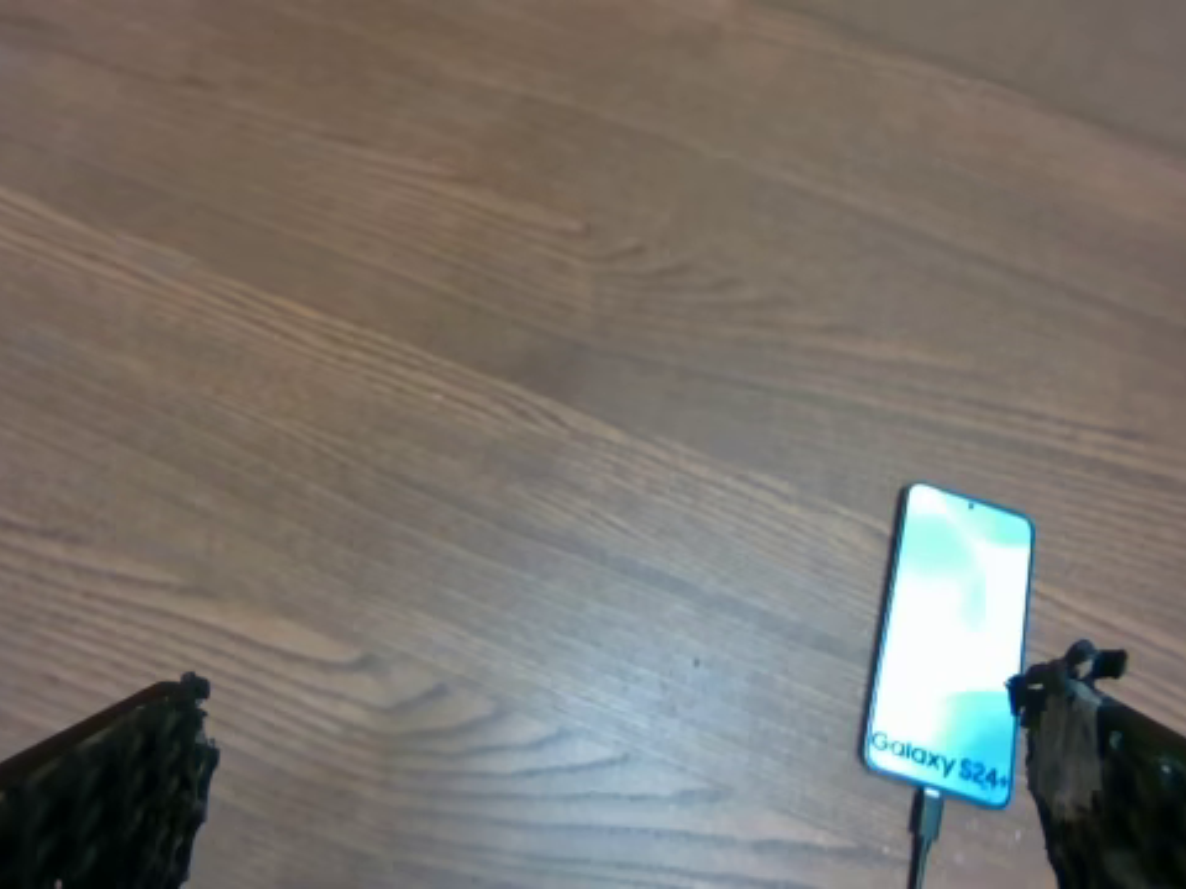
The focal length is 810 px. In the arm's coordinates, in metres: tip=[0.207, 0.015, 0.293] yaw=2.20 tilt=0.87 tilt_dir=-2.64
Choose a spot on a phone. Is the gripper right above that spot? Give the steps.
Phone: at (940, 719)
Spot straight below the gripper: (491, 770)
Offset right in the image ≈ 0.222 m
Offset up in the image ≈ 0.026 m
Image right, in the arm's axes = (cos(yaw), sin(yaw)) = (cos(2.20), sin(2.20)) = (-0.589, 0.808)
Image up, in the arm's axes = (-sin(yaw), cos(yaw)) = (-0.808, -0.589)
Move = offset right × image right + offset up × image up = 0.222 × (-0.589, 0.808) + 0.026 × (-0.808, -0.589) = (-0.152, 0.164) m
New position = tip + move = (0.207, 0.015) + (-0.152, 0.164) = (0.055, 0.179) m
Length of the move = √((-0.152)² + 0.164²) = 0.224 m
Lined up (within 0.02 m)? 0.224 ≥ 0.02, so no
